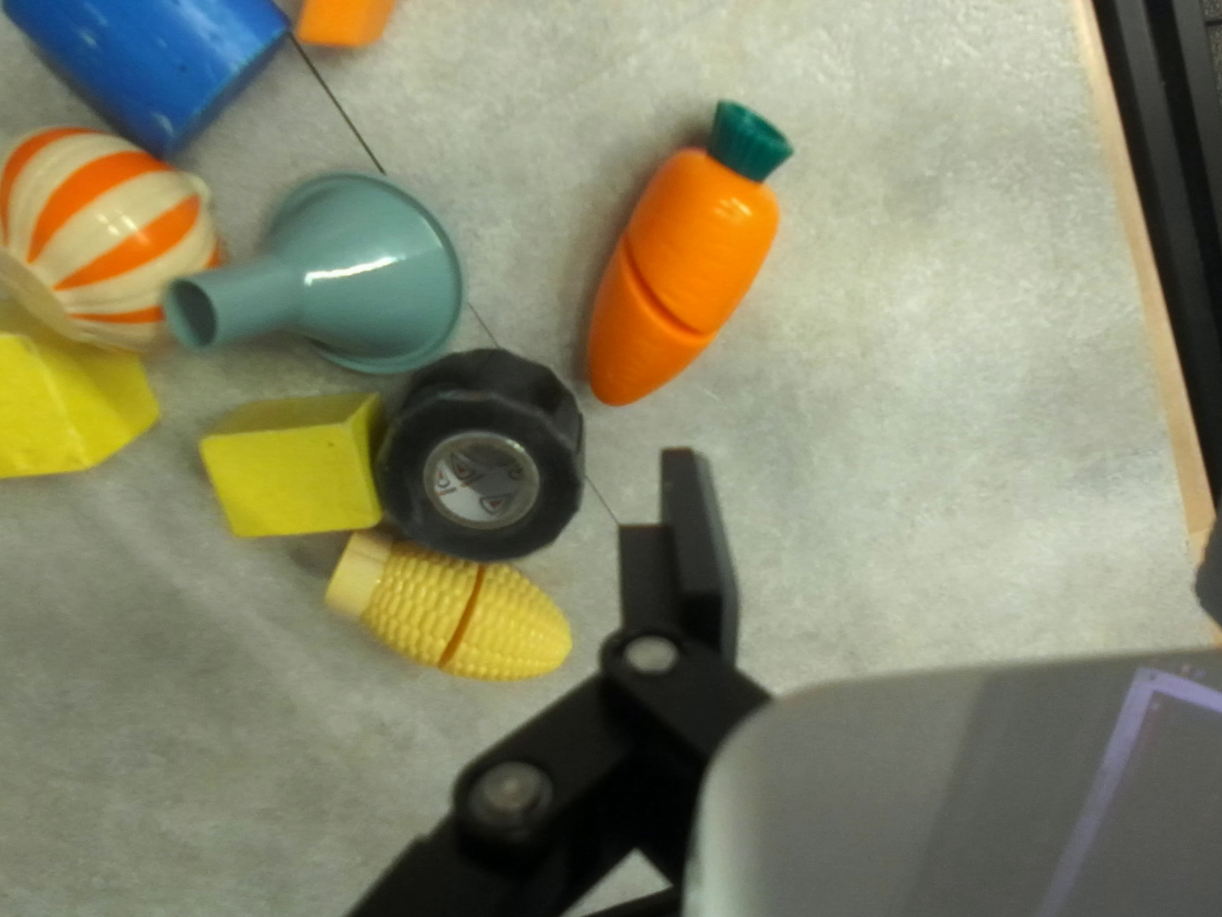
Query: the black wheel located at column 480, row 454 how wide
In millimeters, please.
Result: 53 millimeters.
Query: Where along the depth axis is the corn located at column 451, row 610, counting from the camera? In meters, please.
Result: 0.267 meters.
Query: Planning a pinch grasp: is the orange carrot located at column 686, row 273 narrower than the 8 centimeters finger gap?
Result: Yes.
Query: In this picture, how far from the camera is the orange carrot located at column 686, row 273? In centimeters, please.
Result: 21.5 centimeters.
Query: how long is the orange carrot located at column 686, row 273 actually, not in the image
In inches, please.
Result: 3.2 inches.
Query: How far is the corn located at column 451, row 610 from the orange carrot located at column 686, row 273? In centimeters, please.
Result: 12.1 centimeters.
